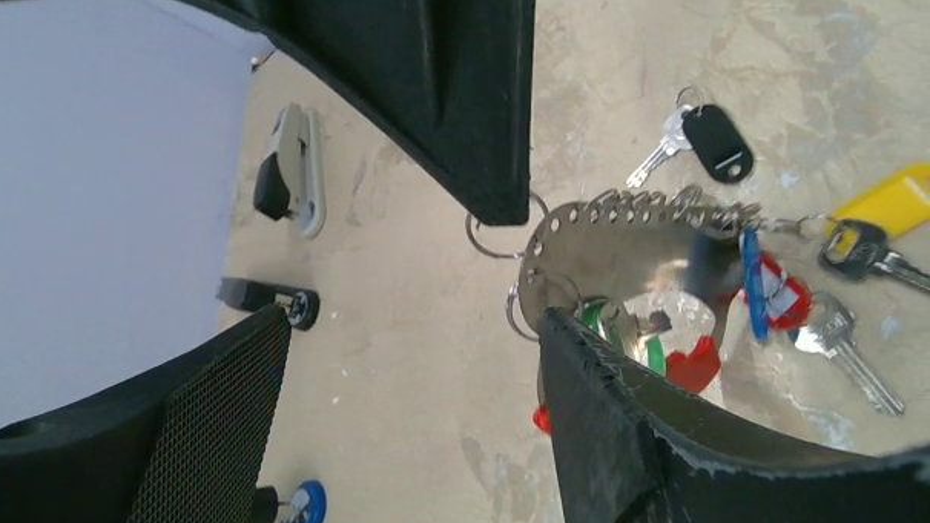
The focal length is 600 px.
If this image is rotated 90 degrees counterclockwise, would the black tag located at column 712, row 135 end up below or above the gripper?
(a) below (b) above
b
Counting everything to the gripper's left as seen by the camera, is the yellow key located at column 897, row 204 one of the things counted?
(a) no (b) yes
a
